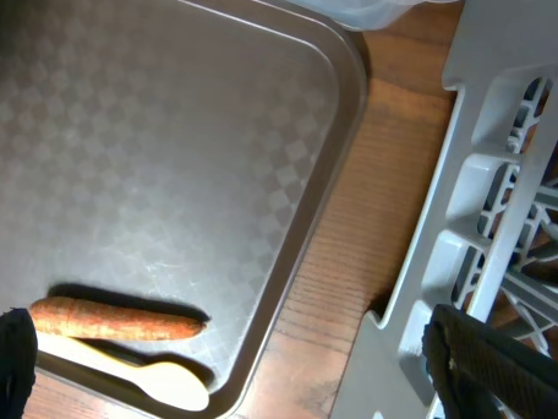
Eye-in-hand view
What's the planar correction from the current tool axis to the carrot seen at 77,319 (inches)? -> It's 4.0 inches to the left and 4.8 inches down.
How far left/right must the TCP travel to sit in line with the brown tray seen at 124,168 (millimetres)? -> Just about 71 millimetres to the left.
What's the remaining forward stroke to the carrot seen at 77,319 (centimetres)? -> Approx. 14.4 centimetres.
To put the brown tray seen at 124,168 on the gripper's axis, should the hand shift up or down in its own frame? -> Move the gripper down.
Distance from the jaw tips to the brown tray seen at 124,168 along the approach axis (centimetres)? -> The brown tray seen at 124,168 is 19.0 centimetres ahead.
